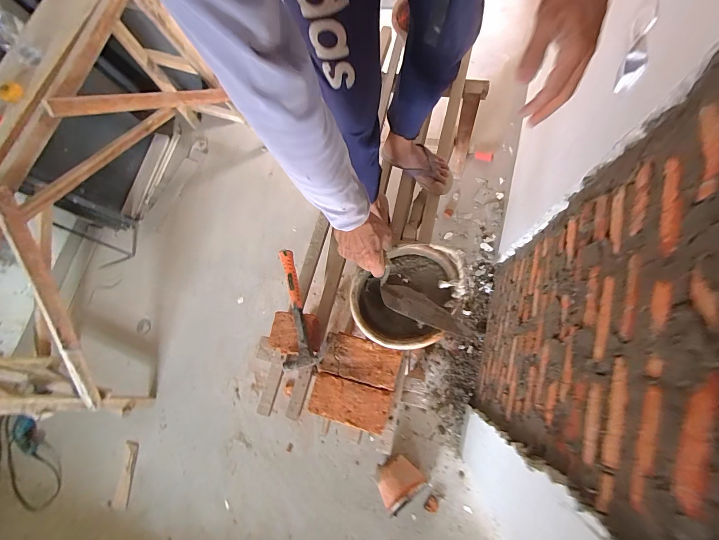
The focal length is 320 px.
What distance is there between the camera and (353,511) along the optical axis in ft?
4.904

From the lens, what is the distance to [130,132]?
5.587 feet

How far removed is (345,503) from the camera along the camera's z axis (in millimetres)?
1506

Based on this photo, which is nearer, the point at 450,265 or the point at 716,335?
the point at 716,335

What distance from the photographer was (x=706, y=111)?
1.672 feet

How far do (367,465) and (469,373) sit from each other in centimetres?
64.4

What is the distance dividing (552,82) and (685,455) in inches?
19.43

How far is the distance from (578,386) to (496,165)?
139.2 centimetres

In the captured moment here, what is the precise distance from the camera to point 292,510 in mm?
1498

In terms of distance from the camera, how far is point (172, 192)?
194.7 cm

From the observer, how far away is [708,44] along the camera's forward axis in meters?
0.495

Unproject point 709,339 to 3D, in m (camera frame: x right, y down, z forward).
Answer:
(0.458, 0.090, 0.424)

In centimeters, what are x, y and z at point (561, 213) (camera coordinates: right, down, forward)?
(62.1, -17.4, 99.6)

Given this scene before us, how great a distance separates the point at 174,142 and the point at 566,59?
228.1 centimetres

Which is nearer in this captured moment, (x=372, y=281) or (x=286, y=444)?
(x=372, y=281)

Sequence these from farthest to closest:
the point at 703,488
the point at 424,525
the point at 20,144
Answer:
1. the point at 424,525
2. the point at 20,144
3. the point at 703,488

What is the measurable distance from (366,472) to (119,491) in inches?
45.71

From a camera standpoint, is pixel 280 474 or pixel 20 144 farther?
pixel 280 474

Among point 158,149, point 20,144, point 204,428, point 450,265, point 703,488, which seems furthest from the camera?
point 158,149

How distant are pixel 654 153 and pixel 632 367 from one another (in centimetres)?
40.5

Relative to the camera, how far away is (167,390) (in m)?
1.655

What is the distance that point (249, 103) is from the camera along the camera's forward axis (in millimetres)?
328

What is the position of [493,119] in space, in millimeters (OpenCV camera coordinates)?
(814, -914, 1973)
